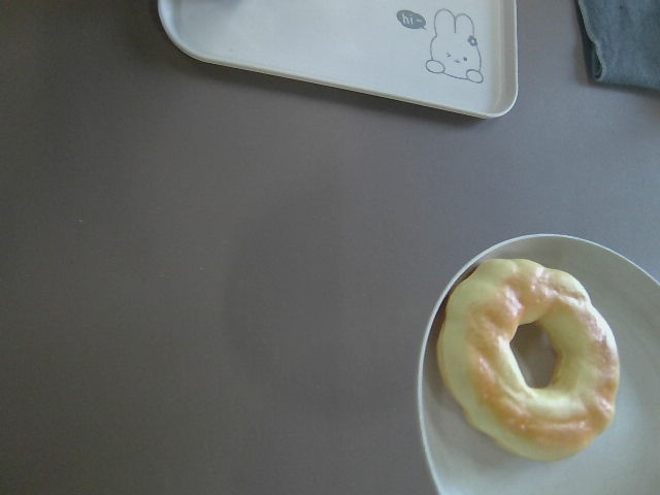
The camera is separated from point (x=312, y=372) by 35.0 cm.
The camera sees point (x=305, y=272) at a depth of 35.6 cm.
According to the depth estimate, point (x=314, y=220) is 36.2 cm from the camera.
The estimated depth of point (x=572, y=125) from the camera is 46.5 cm.
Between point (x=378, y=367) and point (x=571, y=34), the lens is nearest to point (x=378, y=367).
